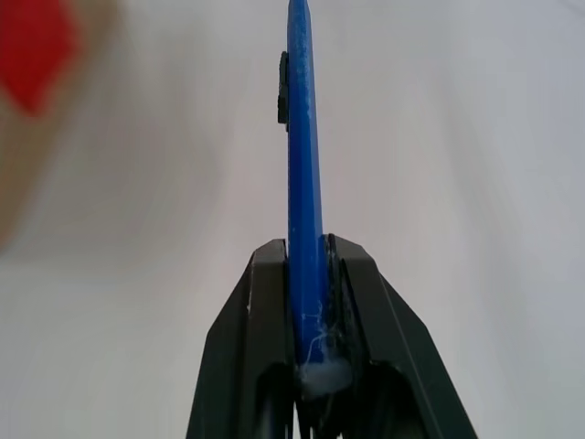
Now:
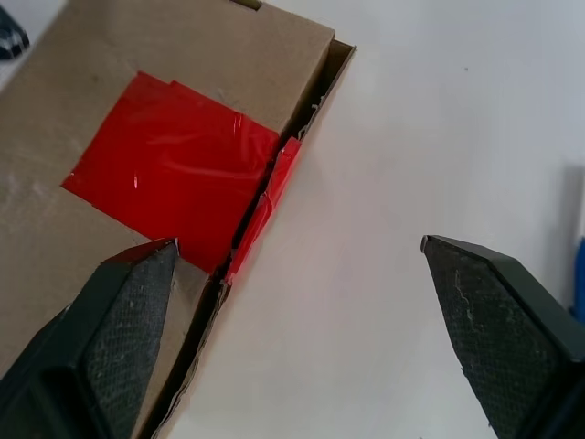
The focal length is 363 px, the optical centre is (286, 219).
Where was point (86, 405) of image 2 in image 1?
on the gripper
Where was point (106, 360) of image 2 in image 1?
on the gripper
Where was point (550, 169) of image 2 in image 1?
[393, 159]
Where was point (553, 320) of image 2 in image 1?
on the gripper
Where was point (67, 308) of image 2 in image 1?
on the gripper
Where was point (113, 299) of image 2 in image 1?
on the gripper
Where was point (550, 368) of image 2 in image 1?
on the gripper
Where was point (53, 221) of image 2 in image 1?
out of view
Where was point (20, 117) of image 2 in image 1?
out of view
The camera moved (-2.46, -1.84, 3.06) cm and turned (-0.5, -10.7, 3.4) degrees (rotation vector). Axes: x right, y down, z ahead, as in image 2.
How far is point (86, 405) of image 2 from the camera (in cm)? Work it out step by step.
Match in image 1: it moves with the camera, so can't triangulate
Estimated depth ≈ 5.7 cm
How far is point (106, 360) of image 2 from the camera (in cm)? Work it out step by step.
Match in image 1: it moves with the camera, so can't triangulate
Estimated depth ≈ 6.1 cm
